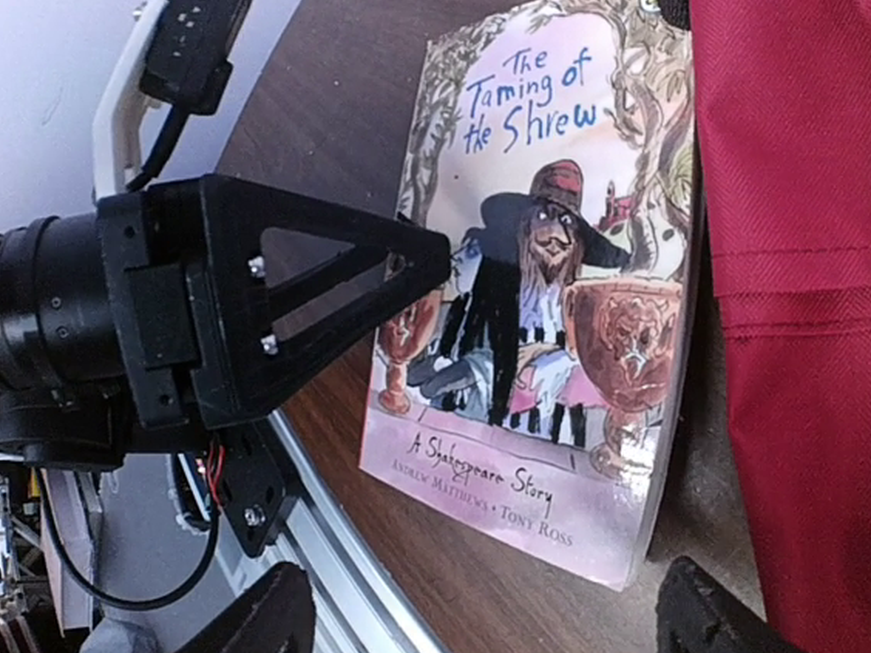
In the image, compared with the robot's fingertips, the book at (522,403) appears higher.
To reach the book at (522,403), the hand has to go right.
